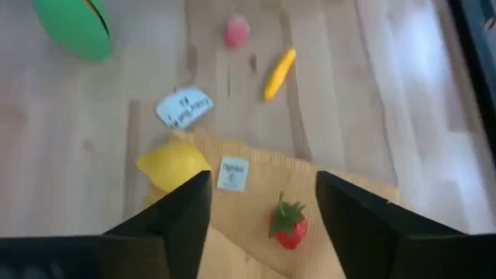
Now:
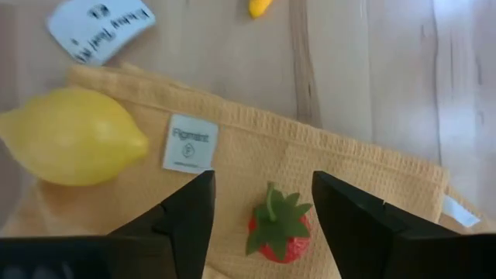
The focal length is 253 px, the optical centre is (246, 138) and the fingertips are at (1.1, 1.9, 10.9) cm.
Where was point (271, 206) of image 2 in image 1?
[283, 208]
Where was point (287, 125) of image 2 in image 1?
[290, 160]
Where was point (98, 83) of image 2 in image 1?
[184, 140]
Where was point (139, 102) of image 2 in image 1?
[205, 150]
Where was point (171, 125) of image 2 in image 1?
[222, 162]
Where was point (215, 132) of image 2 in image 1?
[247, 166]
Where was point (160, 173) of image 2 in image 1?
[215, 190]
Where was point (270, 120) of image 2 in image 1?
[279, 157]
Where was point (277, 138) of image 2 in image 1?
[285, 168]
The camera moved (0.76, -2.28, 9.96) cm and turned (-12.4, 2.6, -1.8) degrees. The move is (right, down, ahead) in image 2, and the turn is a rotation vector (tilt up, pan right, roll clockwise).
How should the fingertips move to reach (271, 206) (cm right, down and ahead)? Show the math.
Match in image 1: (283, 208)
Lens distortion: small
With the camera's turn undone = (283, 208) rotated by (12.4, -2.6, 1.8) degrees = (269, 152)
Disparity in y = 152 - 206 = -54 px
Pixels from centre = 152 - 138 = 14 px
Depth = (focal length * move down - pixels from centre * move ahead) / disparity = (253 * (-2.28) - 14 * 9.96) / (-54) = (-576.84 - 139.44) / (-54) = -716.28 / (-54) = 13.3 cm
Right of the camera = (x - centre x) * depth / focal length = (271 - 246) * 13.3 / 253 = 1.3 cm
Down from the camera = (y - centre y) * depth / focal length = (206 - 138) * 13.3 / 253 = 3.6 cm
From the fingertips = (right, down, depth) - fingertips = (1.3, 3.6, 13.3) - (1.1, 1.9, 10.9) = (0.2, 1.7, 2.4) cm
Would closing now pinch that exact spot? no
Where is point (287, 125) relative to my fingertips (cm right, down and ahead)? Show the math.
Match in image 1: (290, 160)
Lens distortion: small
With the camera's turn undone = (290, 160) rotated by (12.4, -2.6, 1.8) degrees = (279, 106)
Disparity in y = 106 - 125 = -19 px
Pixels from centre = 106 - 138 = -32 px
Depth = (focal length * move down - pixels from centre * move ahead) / disparity = (253 * (-2.28) - (-32) * 9.96) / (-19) = (-576.84 - (-318.72)) / (-19) = -258.12 / (-19) = 13.6 cm
Right of the camera = (x - centre x) * depth / focal length = (287 - 246) * 13.6 / 253 = 2.2 cm
Down from the camera = (y - centre y) * depth / focal length = (125 - 138) * 13.6 / 253 = -0.7 cm
From the fingertips = (right, down, depth) - fingertips = (2.2, -0.7, 13.6) - (1.1, 1.9, 10.9) = (1.1, -2.6, 2.7) cm
Would closing now pinch that exact spot? no
